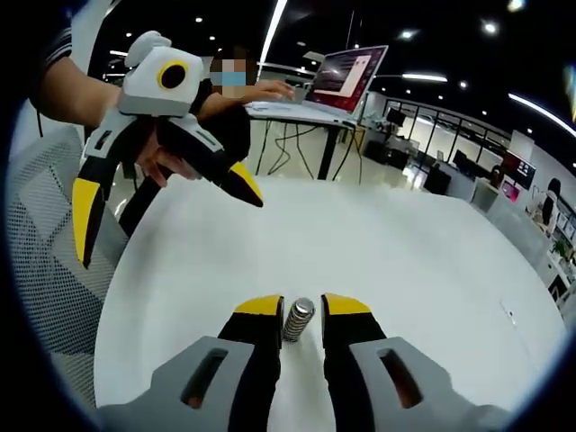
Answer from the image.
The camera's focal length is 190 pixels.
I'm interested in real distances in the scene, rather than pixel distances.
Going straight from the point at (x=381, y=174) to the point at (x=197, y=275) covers 389.5 cm.
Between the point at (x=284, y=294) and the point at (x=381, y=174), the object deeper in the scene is the point at (x=381, y=174).
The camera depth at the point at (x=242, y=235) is 24.2 cm.
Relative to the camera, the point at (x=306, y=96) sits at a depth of 63.1 cm.
